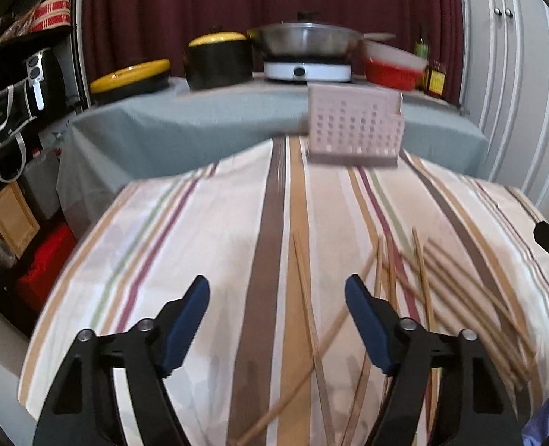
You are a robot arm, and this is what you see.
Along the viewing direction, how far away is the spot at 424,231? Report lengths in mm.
Maybe 271 mm.
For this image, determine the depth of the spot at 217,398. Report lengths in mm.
The camera is 139 mm from the spot at 217,398.
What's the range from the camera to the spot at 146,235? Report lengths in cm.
About 28.4 cm from the camera.
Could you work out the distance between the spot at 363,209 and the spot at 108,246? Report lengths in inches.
My estimate is 14.8 in.
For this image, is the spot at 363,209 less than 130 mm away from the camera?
No.
